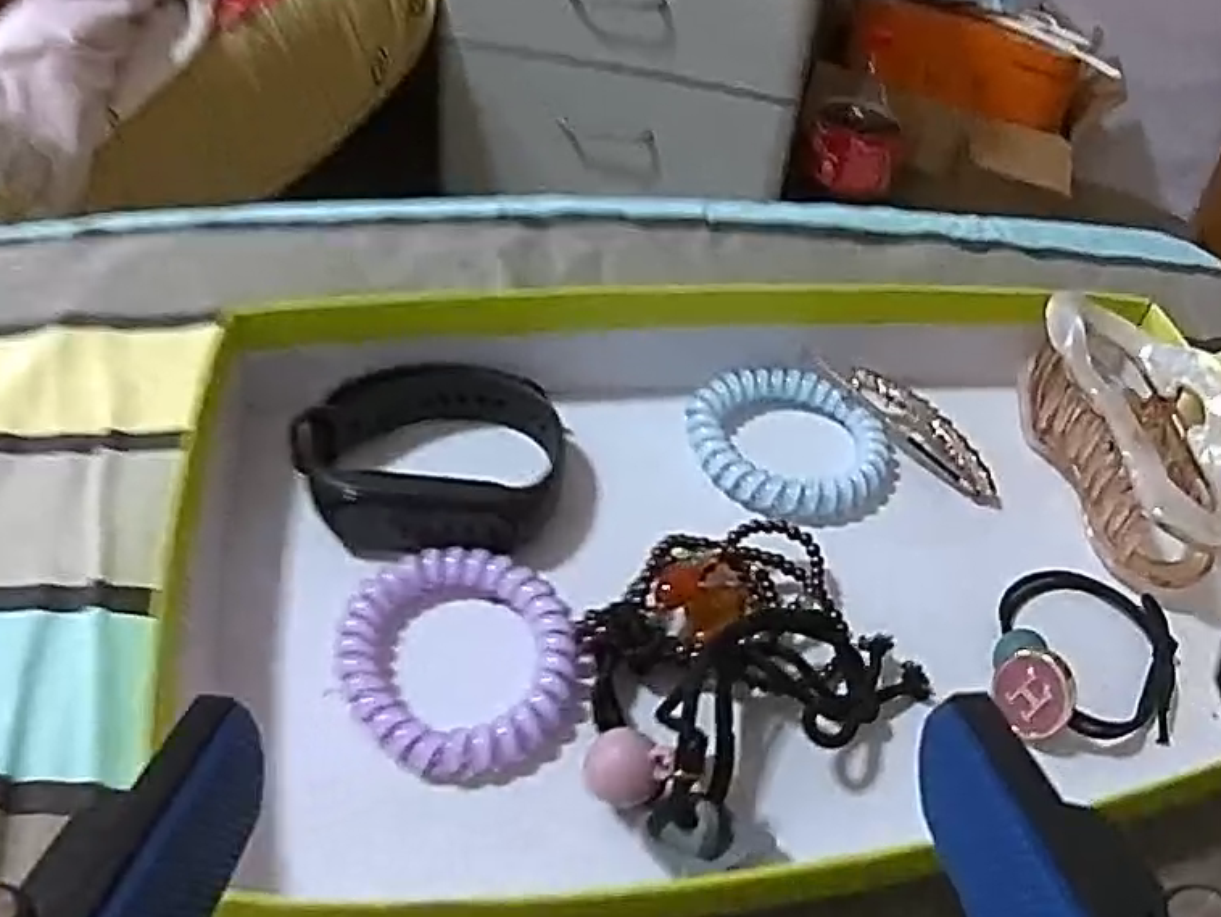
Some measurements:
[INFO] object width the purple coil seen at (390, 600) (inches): 2.0
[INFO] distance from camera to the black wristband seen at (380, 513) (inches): 8.6
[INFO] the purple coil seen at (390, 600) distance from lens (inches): 8.4
